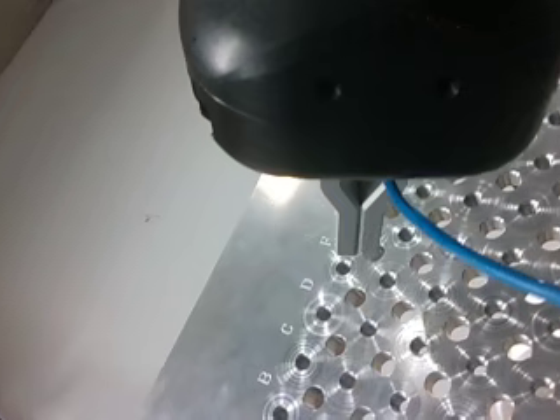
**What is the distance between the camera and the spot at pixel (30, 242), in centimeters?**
around 153.1 centimeters

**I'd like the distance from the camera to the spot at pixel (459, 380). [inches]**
around 6.7 inches

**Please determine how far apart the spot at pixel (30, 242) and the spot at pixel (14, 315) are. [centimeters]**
around 22.6 centimeters

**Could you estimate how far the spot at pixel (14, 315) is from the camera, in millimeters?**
around 1394 millimeters

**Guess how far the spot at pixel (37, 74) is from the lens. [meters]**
around 2.054 meters

